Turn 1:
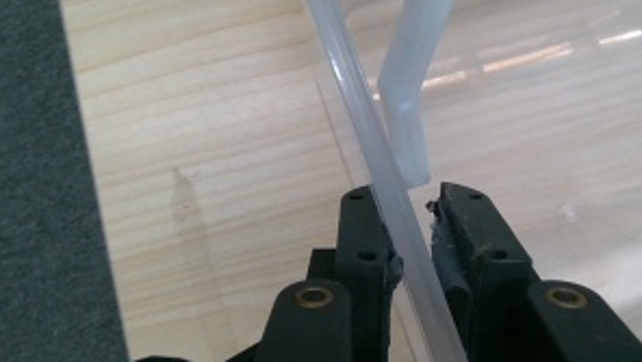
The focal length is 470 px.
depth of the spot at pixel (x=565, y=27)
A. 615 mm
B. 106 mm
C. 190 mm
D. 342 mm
C.
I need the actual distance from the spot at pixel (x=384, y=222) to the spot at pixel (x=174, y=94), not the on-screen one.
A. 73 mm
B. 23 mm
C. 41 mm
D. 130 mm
D.
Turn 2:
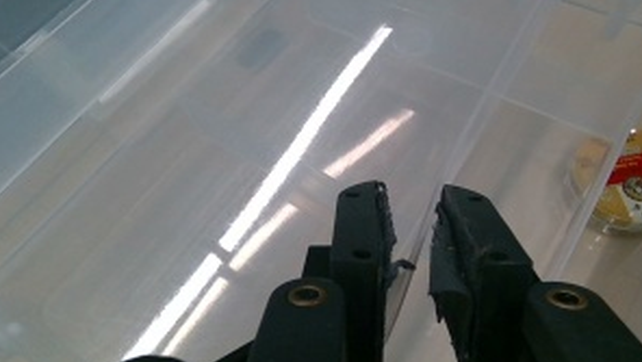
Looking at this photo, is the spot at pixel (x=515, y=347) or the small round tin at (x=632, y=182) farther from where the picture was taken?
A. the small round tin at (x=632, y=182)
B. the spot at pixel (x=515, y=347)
A.
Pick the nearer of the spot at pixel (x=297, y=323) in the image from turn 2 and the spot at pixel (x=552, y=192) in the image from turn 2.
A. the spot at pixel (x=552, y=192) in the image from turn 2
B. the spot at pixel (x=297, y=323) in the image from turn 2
B.
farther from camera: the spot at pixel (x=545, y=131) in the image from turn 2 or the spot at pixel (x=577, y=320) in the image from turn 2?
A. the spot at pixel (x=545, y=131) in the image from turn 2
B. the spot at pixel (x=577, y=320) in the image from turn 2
A.
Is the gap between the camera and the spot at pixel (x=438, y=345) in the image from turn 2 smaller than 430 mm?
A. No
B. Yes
B.
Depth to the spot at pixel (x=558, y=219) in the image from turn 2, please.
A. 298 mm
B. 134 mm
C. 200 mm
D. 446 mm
A.
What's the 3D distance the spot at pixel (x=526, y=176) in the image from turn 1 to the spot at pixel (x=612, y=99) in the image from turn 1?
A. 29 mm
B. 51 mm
B.
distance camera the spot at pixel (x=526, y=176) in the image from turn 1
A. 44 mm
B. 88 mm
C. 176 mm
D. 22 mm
C.
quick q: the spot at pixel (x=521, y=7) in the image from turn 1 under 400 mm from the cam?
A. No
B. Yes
B.
